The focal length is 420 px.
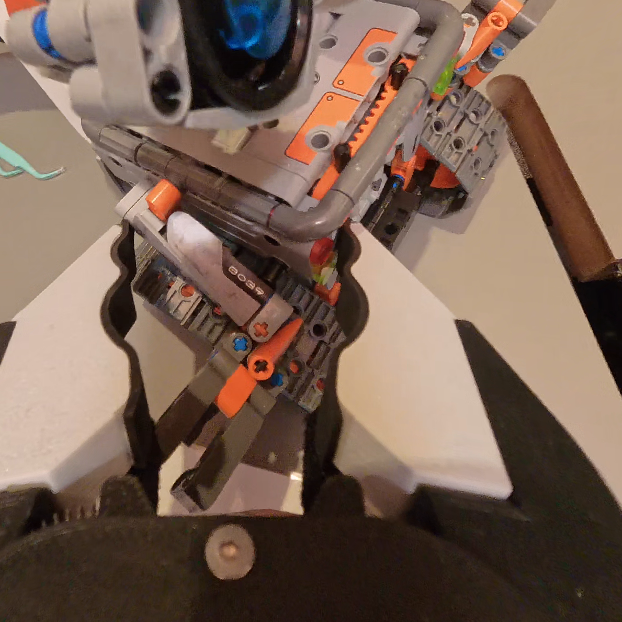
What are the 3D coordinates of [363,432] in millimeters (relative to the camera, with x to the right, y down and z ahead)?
(7, 18, 73)

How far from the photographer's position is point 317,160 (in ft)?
0.365

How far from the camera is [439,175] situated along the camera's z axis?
207mm

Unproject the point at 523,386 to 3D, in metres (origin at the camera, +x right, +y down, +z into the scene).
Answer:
(0.036, 0.012, 0.086)

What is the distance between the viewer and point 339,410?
7.6 cm

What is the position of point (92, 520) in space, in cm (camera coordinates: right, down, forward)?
(-2.8, 2.5, 5.1)

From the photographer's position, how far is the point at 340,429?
0.251 ft

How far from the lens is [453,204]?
0.220 m

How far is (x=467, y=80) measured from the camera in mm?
182

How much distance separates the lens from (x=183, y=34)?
0.054 m

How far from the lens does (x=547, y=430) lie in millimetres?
79

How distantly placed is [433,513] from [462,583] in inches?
0.44

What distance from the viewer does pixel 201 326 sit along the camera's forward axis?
14.3cm
